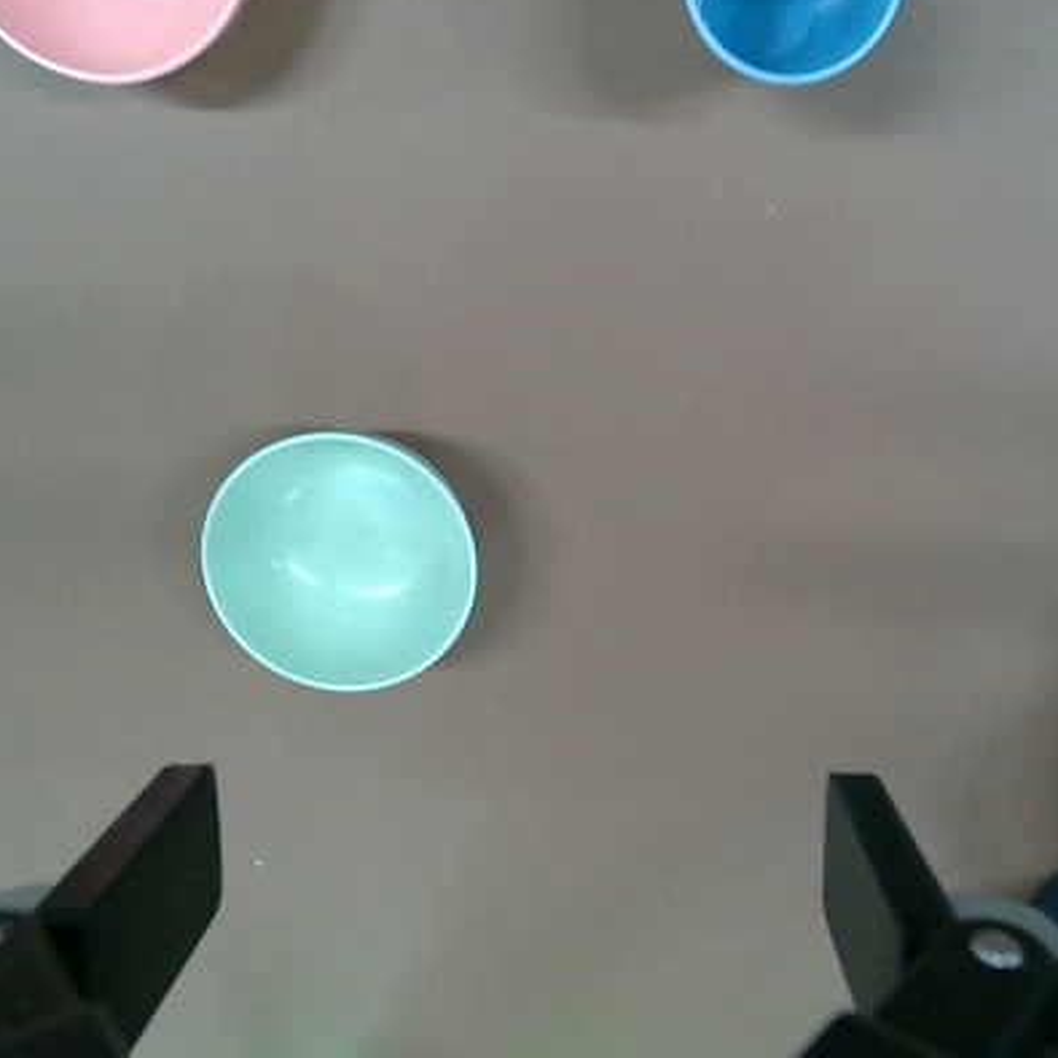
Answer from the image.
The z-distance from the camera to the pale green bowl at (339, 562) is 0.549 meters.
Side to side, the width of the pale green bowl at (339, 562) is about 0.134 meters.
